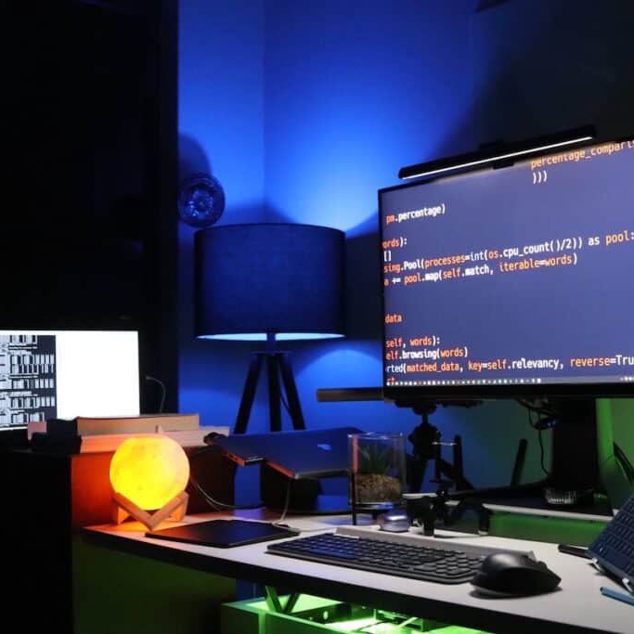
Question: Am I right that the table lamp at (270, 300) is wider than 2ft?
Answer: no

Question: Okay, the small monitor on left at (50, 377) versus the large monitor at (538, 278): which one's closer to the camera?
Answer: large monitor

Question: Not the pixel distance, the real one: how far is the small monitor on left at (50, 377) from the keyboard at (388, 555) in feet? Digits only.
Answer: 4.4

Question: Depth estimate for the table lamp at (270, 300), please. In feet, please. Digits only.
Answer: 10.6

